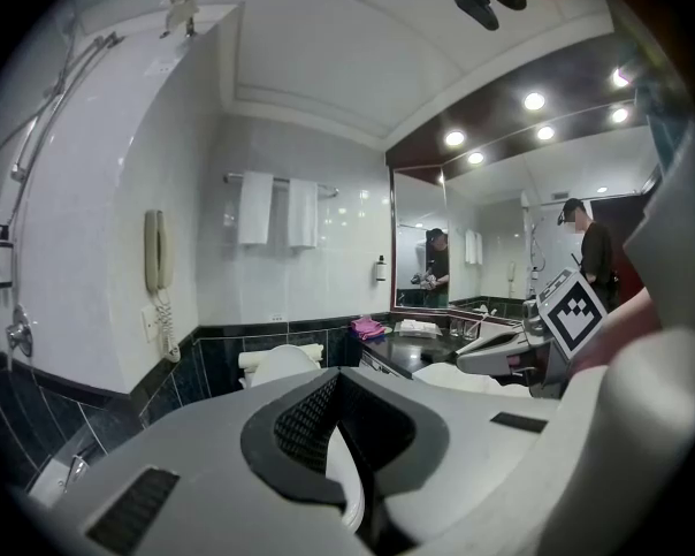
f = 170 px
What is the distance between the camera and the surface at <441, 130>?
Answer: 81.8 cm
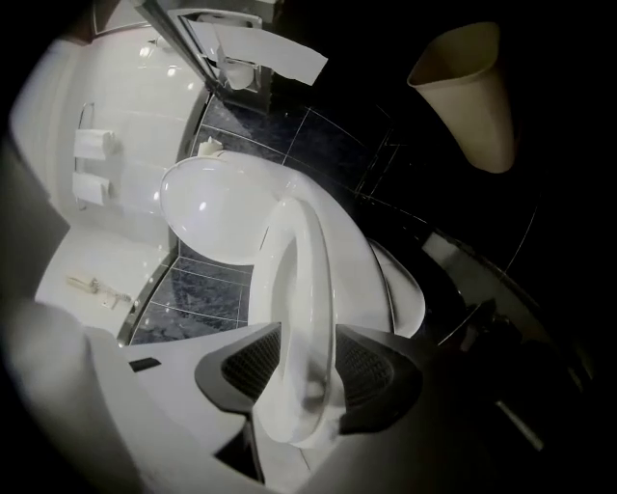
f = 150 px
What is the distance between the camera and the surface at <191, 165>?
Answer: 33.5 cm
